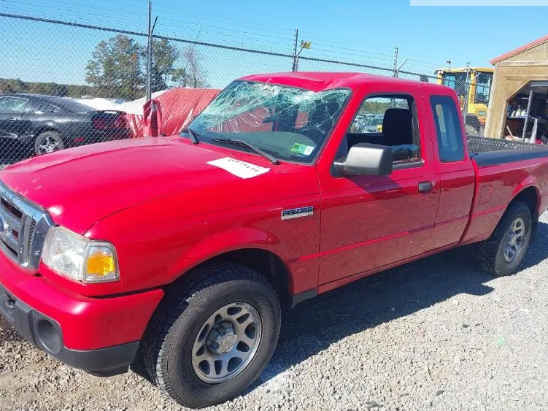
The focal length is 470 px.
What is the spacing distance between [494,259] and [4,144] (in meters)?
9.30

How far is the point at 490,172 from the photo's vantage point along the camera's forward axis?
430cm

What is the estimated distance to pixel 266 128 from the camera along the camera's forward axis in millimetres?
3362

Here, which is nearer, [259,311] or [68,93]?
[259,311]

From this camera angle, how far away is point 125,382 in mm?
2860

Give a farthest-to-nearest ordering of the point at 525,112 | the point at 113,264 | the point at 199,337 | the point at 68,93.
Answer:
the point at 525,112 → the point at 68,93 → the point at 199,337 → the point at 113,264

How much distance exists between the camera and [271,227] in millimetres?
2705

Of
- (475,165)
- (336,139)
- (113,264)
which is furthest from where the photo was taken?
(475,165)

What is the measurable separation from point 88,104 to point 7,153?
2391mm

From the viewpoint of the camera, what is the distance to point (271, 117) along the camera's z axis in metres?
3.43

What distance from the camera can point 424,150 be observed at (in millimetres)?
3708

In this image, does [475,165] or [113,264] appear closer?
[113,264]

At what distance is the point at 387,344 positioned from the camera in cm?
353

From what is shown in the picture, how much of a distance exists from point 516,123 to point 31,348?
16.1 metres

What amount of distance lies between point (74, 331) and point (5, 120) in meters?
8.91

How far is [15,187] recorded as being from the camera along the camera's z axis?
104 inches

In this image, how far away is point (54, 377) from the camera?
9.31ft

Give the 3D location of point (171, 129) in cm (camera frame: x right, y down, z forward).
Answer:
(-206, -153, 948)

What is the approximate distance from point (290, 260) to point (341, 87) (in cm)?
132

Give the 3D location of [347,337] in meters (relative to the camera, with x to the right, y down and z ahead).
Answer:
(0.56, 1.00, 3.58)

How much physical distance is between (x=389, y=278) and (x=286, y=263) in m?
2.25

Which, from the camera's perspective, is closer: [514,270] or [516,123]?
[514,270]

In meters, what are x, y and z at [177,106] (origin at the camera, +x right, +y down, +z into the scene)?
(-1.99, -2.05, 9.71)
